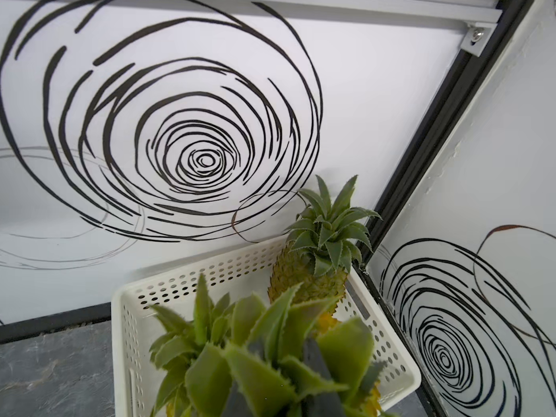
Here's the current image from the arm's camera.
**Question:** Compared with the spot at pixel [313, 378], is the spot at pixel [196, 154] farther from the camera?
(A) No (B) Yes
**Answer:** B

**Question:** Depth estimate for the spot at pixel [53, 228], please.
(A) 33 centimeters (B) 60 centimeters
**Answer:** A

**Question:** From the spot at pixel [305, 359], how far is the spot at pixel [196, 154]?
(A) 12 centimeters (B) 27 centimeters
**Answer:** B

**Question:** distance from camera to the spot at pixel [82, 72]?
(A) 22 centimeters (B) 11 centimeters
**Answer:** A

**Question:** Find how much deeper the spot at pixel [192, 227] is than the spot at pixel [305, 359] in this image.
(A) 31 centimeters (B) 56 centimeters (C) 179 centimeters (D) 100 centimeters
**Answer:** A

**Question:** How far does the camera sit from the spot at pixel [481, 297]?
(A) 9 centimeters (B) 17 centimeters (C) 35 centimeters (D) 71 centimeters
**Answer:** C

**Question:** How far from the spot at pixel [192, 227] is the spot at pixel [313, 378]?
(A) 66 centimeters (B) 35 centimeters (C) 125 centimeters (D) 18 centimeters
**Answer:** B

